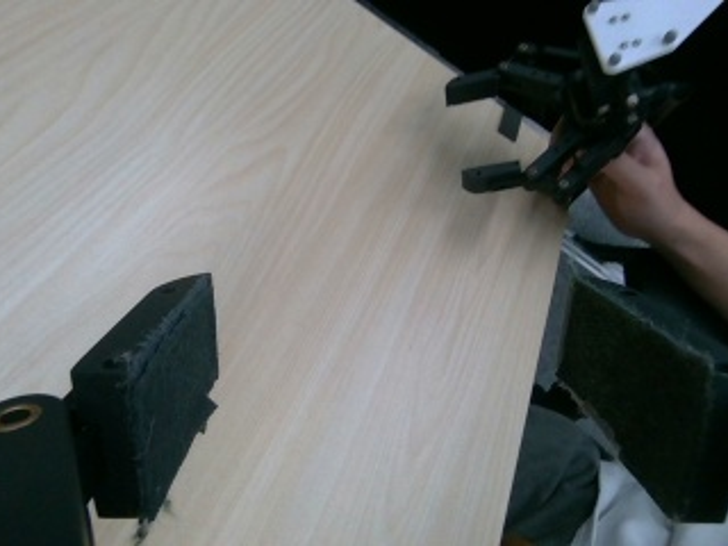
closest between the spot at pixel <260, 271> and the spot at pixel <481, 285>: the spot at pixel <260, 271>
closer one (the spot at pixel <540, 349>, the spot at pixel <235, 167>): the spot at pixel <235, 167>
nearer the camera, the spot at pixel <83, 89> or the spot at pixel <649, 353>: the spot at pixel <649, 353>
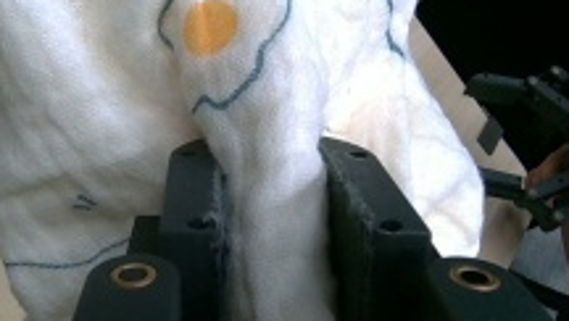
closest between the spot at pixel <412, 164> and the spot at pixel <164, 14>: the spot at pixel <164, 14>
